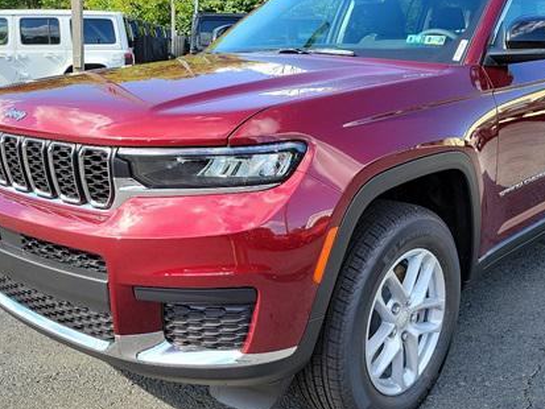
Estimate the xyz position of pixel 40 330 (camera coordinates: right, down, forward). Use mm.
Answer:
(-796, 432, 2346)

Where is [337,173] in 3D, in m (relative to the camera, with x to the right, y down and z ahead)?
(0.20, -0.09, 2.00)

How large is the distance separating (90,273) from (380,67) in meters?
1.38

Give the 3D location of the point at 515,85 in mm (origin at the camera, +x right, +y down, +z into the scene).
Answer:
(1079, -531, 2880)

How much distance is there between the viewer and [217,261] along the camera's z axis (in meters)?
1.87

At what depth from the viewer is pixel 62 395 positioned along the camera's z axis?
2.77 metres

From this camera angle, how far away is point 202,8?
28.8 m

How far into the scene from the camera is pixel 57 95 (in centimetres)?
236

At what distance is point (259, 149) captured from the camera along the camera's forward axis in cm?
190

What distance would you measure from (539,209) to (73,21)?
20.4ft

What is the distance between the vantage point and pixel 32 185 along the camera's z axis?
2.28 metres

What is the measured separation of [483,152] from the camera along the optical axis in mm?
2673

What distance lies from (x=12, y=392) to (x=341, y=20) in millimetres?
2248

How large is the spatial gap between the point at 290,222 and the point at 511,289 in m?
2.34

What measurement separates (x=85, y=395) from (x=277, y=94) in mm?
1507

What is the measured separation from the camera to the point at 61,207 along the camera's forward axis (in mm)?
2140

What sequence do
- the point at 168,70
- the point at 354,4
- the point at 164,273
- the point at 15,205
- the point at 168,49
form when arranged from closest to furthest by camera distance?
1. the point at 164,273
2. the point at 15,205
3. the point at 168,70
4. the point at 354,4
5. the point at 168,49

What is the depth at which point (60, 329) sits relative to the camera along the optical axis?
227cm

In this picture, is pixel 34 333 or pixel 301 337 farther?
pixel 34 333

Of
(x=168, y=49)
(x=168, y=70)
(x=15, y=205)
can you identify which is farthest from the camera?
(x=168, y=49)

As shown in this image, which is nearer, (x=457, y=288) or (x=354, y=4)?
(x=457, y=288)

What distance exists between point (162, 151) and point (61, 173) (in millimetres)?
418

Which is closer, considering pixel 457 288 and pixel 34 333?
pixel 457 288
